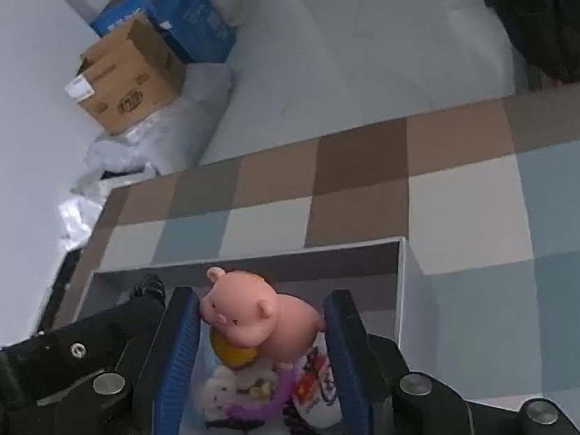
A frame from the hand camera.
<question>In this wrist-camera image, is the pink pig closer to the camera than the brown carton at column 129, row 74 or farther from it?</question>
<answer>closer</answer>
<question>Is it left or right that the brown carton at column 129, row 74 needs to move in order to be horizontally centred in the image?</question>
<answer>right</answer>
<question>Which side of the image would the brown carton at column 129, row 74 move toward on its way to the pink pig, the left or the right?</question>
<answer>right</answer>
